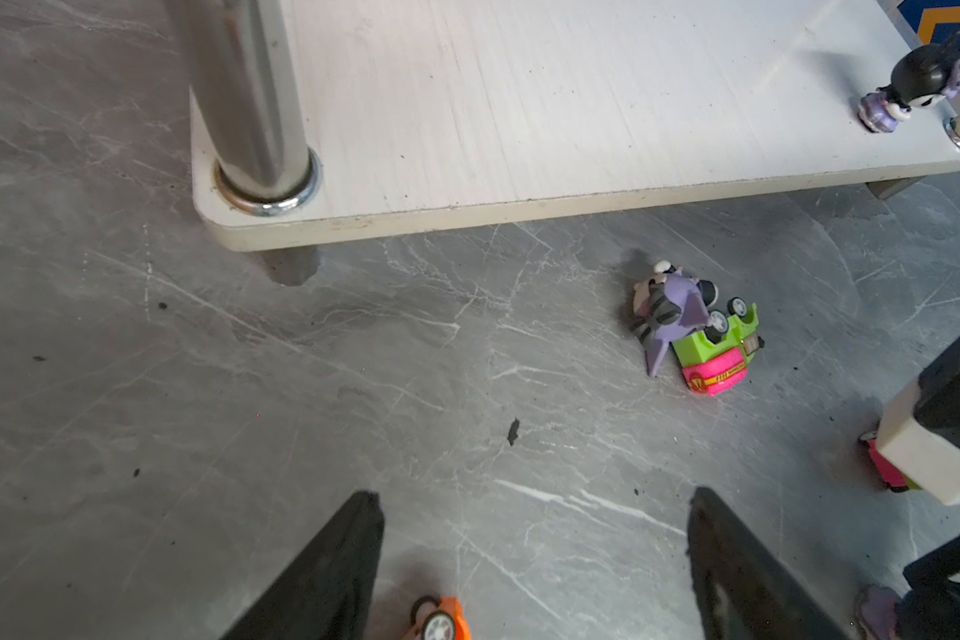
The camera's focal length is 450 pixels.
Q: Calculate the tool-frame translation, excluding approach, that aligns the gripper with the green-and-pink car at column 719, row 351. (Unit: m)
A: 0.100 to the right, 0.060 down
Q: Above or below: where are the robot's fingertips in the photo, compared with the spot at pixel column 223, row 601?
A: above
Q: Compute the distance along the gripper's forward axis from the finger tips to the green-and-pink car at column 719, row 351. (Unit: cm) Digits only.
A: 12.8
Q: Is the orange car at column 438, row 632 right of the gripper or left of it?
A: left
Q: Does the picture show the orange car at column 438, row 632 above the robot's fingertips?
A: no
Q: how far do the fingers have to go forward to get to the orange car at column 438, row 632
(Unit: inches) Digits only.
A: 0.7
